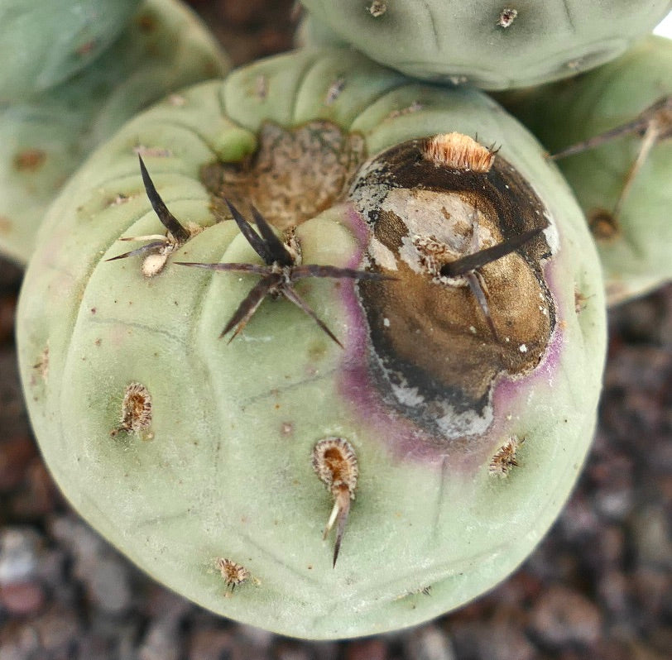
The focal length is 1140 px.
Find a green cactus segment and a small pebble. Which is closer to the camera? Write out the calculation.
Green cactus segment: at (283, 378), depth ≈ 7.2 cm
Small pebble: at (564, 618), depth ≈ 12.9 cm
Compare the depths: 7.2 < 12.9
Answer: green cactus segment
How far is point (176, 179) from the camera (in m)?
0.086
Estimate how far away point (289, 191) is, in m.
0.089
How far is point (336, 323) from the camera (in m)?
0.073
